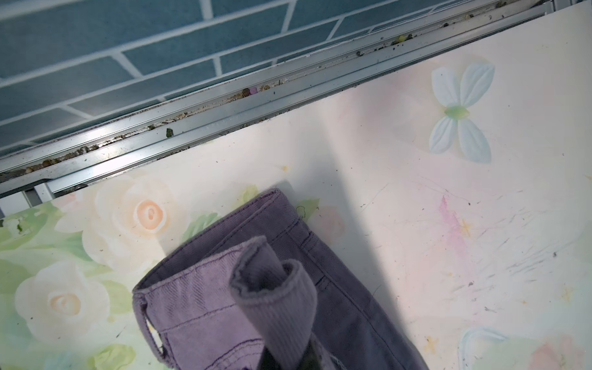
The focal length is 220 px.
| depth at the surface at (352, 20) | 22.7 centimeters |
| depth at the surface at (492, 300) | 27.8 centimeters |
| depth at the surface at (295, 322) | 7.2 centimeters |
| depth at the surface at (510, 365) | 28.9 centimeters |
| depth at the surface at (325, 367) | 6.9 centimeters |
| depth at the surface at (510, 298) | 28.5 centimeters |
